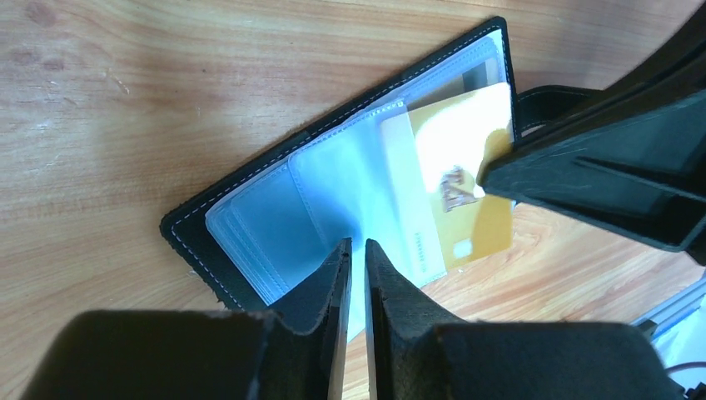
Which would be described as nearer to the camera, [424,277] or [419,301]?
[419,301]

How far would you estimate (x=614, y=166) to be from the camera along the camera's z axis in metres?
0.139

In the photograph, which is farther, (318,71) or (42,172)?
(318,71)

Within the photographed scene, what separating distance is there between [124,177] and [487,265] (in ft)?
0.640

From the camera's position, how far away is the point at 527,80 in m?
0.179

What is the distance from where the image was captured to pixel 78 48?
0.091 meters

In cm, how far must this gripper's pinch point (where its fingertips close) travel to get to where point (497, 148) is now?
7.3

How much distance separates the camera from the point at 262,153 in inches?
4.92

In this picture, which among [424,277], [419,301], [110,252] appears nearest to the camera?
[419,301]

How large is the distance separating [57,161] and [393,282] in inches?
3.82

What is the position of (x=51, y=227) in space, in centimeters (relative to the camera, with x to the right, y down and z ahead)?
(-8.8, 0.7, 10.2)

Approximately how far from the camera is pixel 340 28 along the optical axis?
0.403ft

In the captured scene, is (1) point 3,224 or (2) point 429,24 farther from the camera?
(2) point 429,24

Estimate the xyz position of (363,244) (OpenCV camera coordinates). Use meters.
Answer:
(0.002, 0.017, 0.152)

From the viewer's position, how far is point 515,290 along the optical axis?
254 millimetres

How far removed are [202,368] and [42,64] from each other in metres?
0.101

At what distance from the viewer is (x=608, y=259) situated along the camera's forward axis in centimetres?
31.9

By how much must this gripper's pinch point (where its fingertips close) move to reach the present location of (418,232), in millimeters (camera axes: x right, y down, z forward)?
(28, -5, 11)

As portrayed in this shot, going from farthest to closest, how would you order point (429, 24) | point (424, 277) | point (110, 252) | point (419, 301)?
point (424, 277), point (429, 24), point (110, 252), point (419, 301)

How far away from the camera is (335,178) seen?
138 mm

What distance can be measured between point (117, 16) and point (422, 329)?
0.349ft

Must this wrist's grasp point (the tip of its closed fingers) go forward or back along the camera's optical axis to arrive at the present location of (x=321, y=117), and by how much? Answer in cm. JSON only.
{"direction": "back", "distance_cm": 1.8}

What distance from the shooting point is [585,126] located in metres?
0.137

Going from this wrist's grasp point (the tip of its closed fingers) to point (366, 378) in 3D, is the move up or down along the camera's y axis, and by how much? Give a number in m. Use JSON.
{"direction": "down", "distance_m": 0.082}

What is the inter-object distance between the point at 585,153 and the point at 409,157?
0.069 m

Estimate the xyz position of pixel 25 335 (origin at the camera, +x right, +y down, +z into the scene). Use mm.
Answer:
(-102, 40, 109)

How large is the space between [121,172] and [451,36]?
0.427 feet
